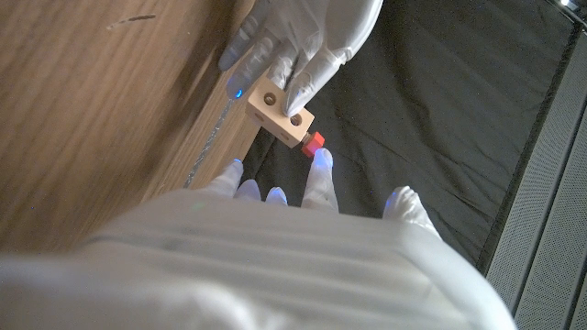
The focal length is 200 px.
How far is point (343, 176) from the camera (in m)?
0.63
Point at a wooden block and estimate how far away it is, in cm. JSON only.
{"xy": [288, 128], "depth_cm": 19.7}
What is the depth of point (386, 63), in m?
0.66
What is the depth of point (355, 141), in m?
0.64
